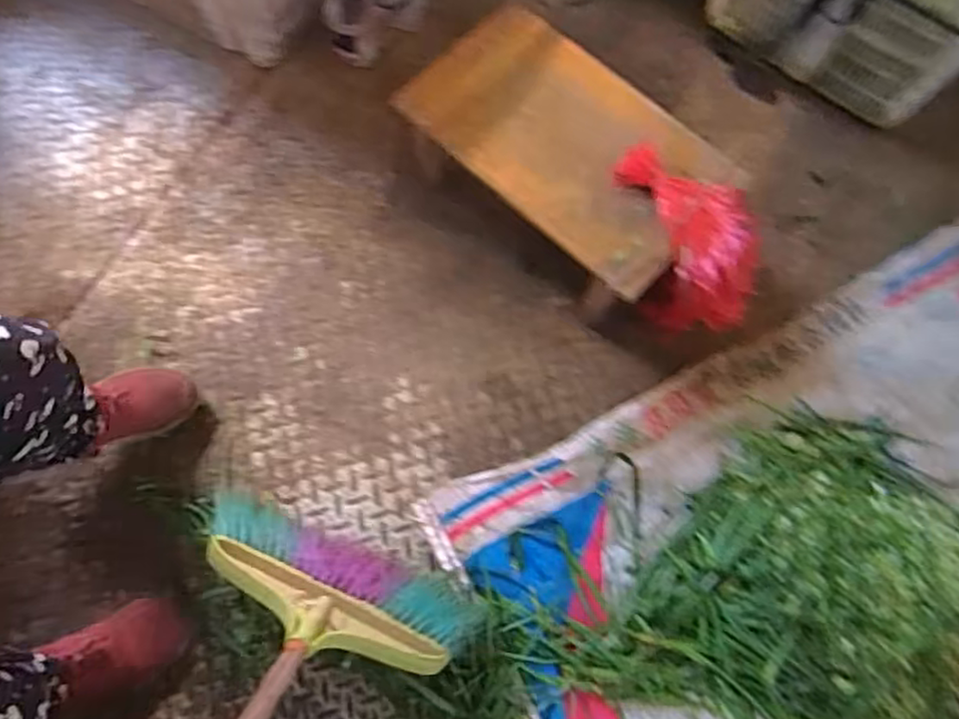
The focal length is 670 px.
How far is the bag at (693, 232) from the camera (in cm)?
93.0
